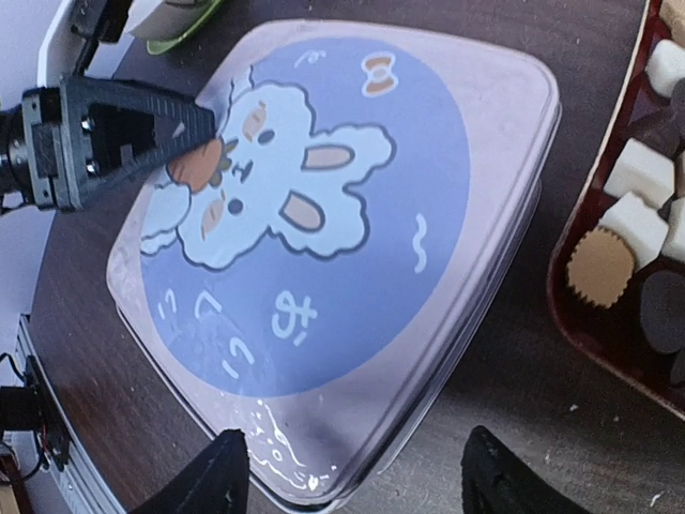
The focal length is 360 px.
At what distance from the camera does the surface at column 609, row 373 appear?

12.2 cm

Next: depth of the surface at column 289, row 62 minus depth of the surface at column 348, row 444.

5.7 cm

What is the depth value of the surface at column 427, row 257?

10.4 cm

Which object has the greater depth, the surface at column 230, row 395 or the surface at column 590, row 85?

The surface at column 590, row 85

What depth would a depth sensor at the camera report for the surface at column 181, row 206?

15.9 cm

